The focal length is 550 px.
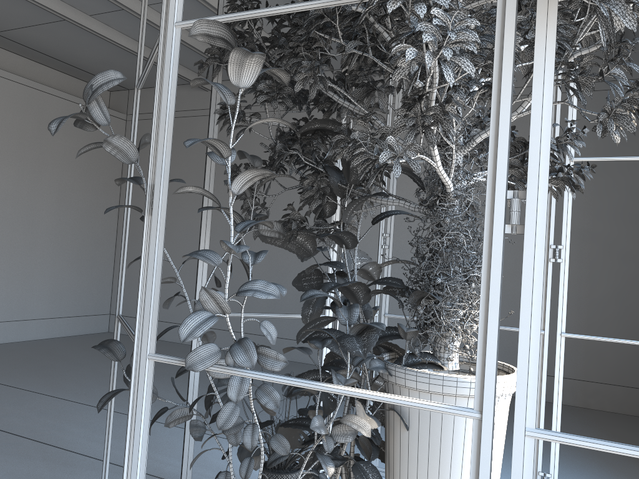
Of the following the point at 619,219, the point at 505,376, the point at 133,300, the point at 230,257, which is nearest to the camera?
the point at 230,257

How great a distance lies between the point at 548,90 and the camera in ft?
4.44

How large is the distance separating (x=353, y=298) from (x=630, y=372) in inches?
206

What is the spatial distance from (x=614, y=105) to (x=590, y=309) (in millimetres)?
5347

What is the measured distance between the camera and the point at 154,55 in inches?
85.4

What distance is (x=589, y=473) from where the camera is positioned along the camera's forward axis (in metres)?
4.29

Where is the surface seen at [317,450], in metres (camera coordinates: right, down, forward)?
(-0.01, 0.92, 2.40)

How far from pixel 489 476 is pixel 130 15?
22.6 feet

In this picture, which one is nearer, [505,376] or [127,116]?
[505,376]

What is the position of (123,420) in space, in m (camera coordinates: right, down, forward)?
(-1.70, 1.57, 4.80)

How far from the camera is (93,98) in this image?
6.39 ft

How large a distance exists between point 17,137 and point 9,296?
7.58 ft

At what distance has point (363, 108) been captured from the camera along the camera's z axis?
2426 millimetres

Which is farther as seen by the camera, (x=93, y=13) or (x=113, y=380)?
(x=93, y=13)

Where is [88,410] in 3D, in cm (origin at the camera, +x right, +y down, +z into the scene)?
(-209, 155, 500)

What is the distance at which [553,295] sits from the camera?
21.9ft

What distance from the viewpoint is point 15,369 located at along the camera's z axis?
21.0 feet

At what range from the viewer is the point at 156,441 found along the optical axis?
4322mm

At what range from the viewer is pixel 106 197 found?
9556 millimetres

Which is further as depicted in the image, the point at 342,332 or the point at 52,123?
the point at 342,332

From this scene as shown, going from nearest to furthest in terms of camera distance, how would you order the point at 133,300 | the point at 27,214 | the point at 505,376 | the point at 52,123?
the point at 52,123 < the point at 505,376 < the point at 27,214 < the point at 133,300

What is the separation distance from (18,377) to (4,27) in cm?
465

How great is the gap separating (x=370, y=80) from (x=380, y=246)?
5.81 ft
